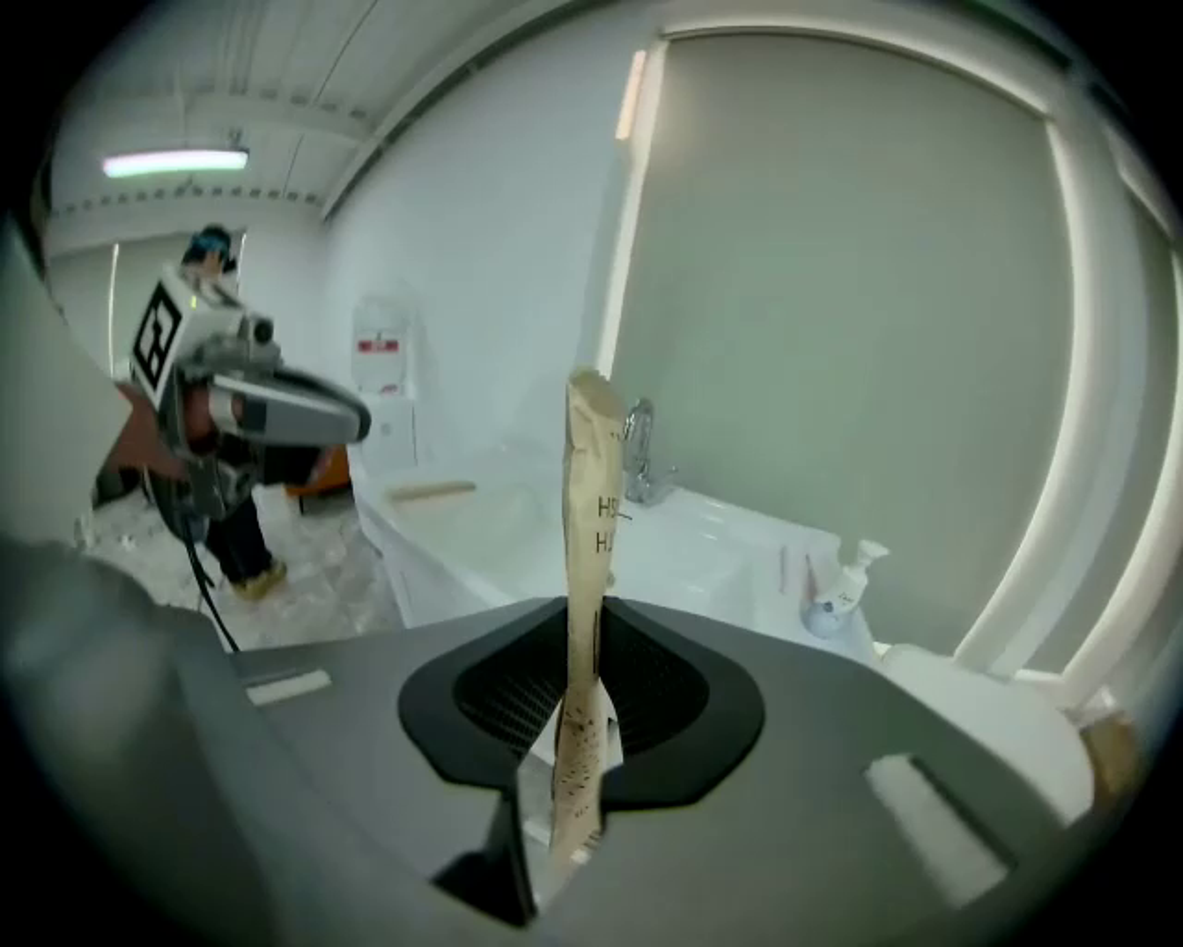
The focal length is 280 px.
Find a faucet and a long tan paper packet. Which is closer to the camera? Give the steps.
Faucet: pixel (647, 491), depth ≈ 61.7 cm
Long tan paper packet: pixel (594, 405), depth ≈ 10.4 cm
Depths: 10.4 < 61.7
Answer: long tan paper packet
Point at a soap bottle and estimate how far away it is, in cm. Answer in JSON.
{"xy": [827, 616], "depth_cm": 31.9}
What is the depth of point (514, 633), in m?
0.076
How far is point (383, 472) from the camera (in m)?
1.248
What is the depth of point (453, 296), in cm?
94.7
